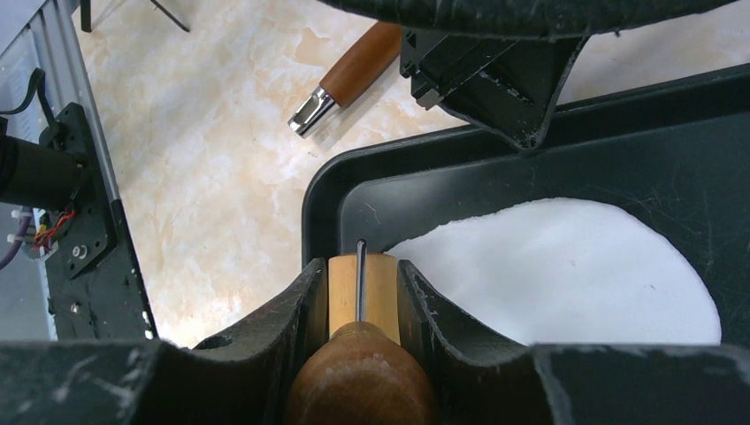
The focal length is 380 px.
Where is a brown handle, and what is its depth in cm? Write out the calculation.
Pixel: (371, 55)
Edges: (351, 47), (379, 75)
Size in the image = sqrt((379 - 351)**2 + (75 - 47)**2) = 40 px
Real size ~ 2.7 cm
Distance from the camera = focal length * real size / size in the image = 380 * 2.7 / 40 = 25.6 cm
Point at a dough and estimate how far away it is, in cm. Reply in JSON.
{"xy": [553, 267], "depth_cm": 20.2}
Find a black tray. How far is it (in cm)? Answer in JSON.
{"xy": [644, 152], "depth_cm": 20.0}
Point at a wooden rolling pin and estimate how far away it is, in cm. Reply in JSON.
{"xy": [360, 384], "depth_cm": 6.3}
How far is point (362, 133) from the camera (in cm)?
27.5
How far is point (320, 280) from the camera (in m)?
0.121
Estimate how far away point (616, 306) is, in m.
0.184
